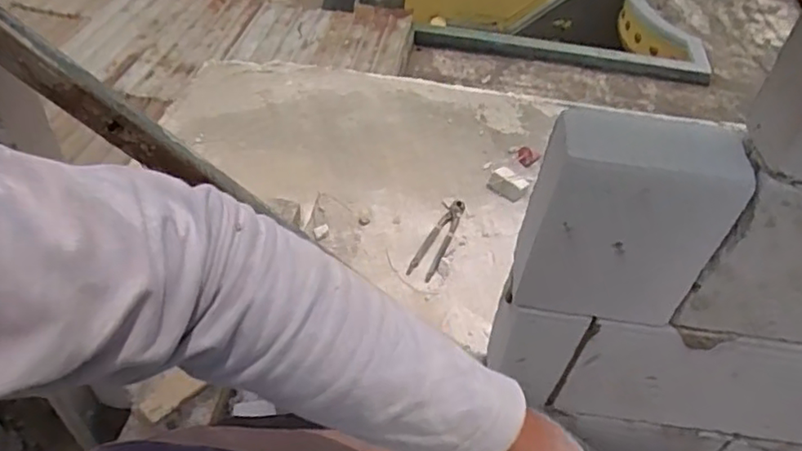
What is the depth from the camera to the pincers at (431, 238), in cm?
124.3
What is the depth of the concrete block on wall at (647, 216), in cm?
57.5
